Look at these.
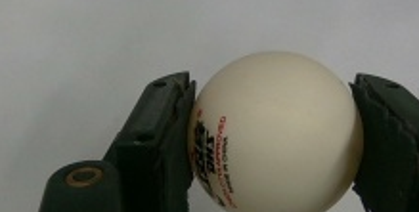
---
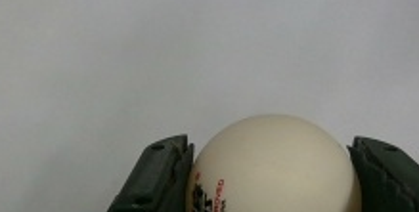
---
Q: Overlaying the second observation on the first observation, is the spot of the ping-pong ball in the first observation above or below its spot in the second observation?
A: above
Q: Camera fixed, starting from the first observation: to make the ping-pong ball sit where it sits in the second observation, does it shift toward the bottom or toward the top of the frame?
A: toward the bottom
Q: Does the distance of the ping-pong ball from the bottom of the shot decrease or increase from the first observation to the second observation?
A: decrease
